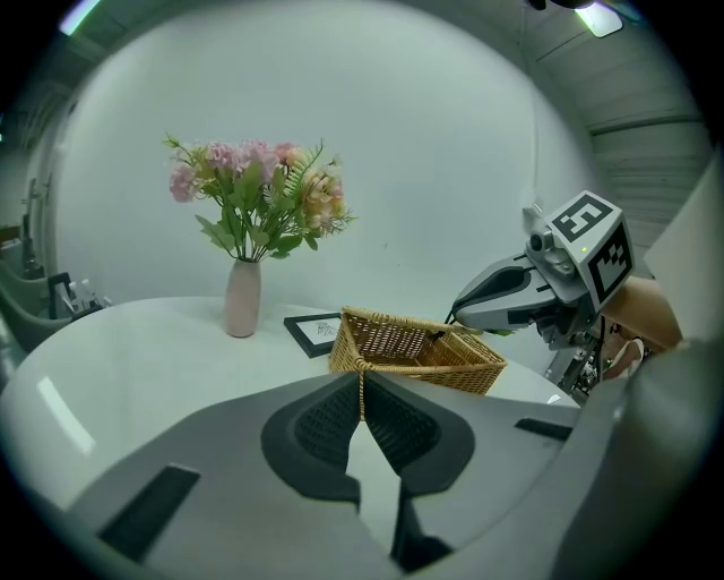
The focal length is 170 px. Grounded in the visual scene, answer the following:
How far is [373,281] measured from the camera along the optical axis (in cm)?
49.4

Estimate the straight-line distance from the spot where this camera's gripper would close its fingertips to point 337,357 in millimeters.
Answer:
148

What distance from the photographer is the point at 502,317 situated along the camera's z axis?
14.0 cm

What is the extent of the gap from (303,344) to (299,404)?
0.819ft

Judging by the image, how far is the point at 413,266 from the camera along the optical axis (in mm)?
501

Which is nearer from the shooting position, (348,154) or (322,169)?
(322,169)

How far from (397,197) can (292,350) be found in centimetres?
45.8

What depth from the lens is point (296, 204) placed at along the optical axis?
0.718ft

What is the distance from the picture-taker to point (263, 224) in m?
0.222

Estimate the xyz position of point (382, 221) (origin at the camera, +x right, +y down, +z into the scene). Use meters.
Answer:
(0.059, -0.185, 0.455)

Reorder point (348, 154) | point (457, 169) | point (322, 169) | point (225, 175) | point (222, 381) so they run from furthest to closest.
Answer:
point (457, 169), point (348, 154), point (322, 169), point (222, 381), point (225, 175)

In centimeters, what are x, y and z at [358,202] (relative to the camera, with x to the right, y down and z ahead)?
(-1.0, -23.2, 43.3)

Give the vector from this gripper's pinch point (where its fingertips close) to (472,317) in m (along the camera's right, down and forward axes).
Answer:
(0.110, -0.022, 0.052)

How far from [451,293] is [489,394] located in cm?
33.5

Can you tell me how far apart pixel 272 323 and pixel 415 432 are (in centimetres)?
34.9

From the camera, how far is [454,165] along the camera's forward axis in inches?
17.10

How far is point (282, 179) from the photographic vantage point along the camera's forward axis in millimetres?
180

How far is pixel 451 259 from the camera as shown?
0.514 metres

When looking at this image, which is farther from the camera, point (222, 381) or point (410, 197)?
point (410, 197)

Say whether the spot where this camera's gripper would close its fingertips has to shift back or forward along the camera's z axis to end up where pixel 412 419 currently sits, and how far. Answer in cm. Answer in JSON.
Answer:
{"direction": "back", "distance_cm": 4.4}

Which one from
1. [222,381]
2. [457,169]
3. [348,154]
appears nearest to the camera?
[222,381]

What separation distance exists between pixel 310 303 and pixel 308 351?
214 mm

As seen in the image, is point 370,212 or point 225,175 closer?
point 225,175

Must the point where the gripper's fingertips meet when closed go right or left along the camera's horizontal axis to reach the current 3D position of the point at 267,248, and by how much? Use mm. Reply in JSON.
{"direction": "left", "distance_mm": 153}

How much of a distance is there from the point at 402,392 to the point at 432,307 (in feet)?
1.694

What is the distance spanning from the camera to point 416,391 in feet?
0.255

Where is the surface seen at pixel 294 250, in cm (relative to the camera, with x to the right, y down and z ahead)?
(-18.1, -10.0, 43.8)
